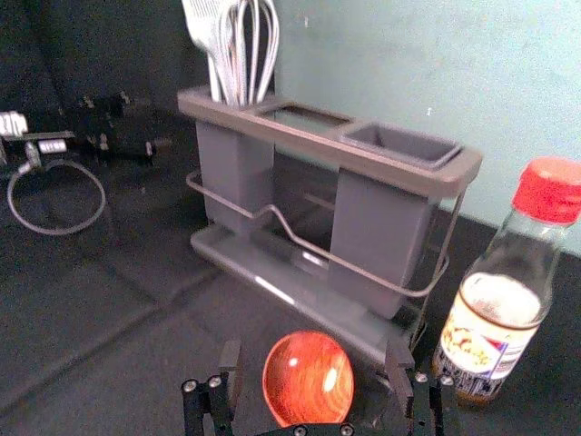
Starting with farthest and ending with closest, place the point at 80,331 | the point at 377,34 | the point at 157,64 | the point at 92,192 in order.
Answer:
the point at 157,64 > the point at 377,34 > the point at 92,192 > the point at 80,331

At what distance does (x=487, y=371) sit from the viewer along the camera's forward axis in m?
0.22

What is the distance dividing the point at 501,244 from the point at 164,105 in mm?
818

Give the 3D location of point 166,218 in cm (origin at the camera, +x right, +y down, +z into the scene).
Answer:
(-14.8, 0.0, 43.1)

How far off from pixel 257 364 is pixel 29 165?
0.27 meters

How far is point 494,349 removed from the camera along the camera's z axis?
208 millimetres

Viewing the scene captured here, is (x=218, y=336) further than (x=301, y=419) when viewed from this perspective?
Yes

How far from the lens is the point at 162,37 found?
0.77 meters

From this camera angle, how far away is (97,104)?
1.276 feet

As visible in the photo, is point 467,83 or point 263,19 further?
point 263,19

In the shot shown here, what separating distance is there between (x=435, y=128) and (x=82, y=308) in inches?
27.10

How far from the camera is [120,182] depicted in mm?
505

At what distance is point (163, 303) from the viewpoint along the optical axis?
1.031ft

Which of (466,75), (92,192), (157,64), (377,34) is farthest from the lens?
(157,64)

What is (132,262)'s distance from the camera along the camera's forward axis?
1.182 ft

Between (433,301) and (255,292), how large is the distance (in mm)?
168

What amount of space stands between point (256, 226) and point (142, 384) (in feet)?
0.52

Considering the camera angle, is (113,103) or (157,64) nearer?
(113,103)

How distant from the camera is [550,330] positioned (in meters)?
0.31

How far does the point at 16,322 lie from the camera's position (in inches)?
11.54

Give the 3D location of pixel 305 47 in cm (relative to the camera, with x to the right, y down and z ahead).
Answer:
(3.7, -40.0, 83.2)

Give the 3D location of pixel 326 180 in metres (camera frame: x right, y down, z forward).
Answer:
(0.055, -0.058, 0.536)

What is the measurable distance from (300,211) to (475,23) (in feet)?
1.55
